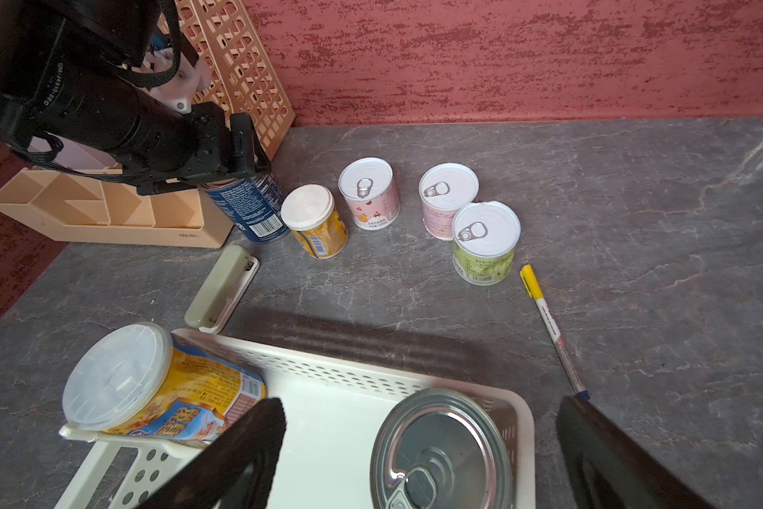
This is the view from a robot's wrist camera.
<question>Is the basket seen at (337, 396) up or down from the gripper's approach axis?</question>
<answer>down</answer>
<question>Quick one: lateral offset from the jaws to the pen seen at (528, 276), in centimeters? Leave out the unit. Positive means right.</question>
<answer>13.1</answer>
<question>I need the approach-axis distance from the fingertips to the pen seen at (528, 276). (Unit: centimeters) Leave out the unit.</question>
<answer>23.8</answer>
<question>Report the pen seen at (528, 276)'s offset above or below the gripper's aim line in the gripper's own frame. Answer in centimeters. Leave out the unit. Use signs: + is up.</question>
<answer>-9.8</answer>
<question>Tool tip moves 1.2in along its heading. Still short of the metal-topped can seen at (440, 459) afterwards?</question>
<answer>yes</answer>
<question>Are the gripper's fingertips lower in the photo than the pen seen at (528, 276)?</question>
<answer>yes</answer>
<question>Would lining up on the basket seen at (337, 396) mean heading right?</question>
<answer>no</answer>
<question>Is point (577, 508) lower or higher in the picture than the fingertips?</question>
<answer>lower</answer>
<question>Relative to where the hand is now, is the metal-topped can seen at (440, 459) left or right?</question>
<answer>right</answer>
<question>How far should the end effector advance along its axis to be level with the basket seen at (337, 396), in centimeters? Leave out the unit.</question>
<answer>15.2</answer>
